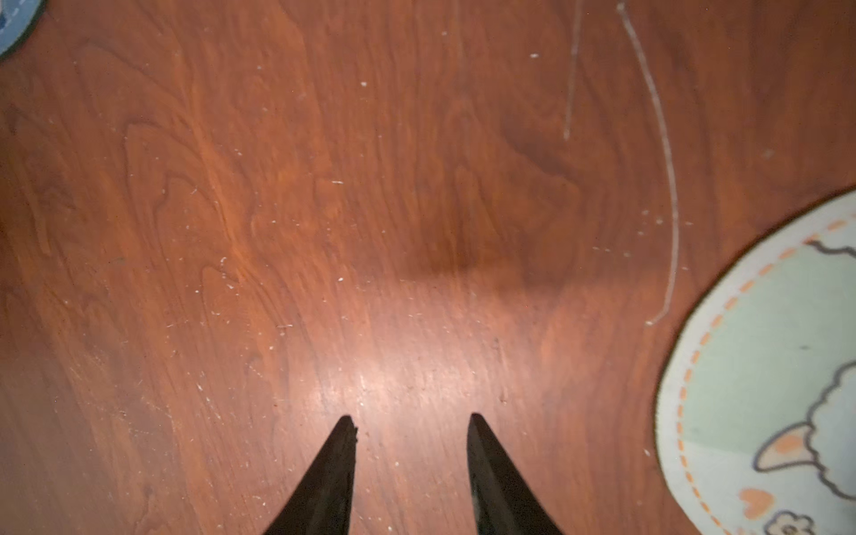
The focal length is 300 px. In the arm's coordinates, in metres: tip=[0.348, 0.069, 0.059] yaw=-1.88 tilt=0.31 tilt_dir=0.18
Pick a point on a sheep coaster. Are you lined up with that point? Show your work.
Sheep coaster: pixel (764, 371)
Where the gripper would land: (432, 356)
Error right in the image ~ 0.136 m
Error up in the image ~ 0.005 m, ignoring height (the point only appears below the landing spot because of the viewpoint)
Image right, in the arm's axes = (cos(yaw), sin(yaw)) = (cos(-1.88), sin(-1.88)) = (-0.304, -0.953)
Image up, in the arm's axes = (-sin(yaw), cos(yaw)) = (0.953, -0.304)
Move = error right * image right + error up * image up = 0.136 * (-0.304, -0.953) + 0.005 * (0.953, -0.304) = (-0.037, -0.131) m
Goal = tip + move = (0.348, 0.069) + (-0.037, -0.131) = (0.311, -0.062) m
Length of the move = sqrt((-0.037)**2 + (-0.131)**2) = 0.136 m
Lined up (within 0.02 m)? 0.136 >= 0.02, so no
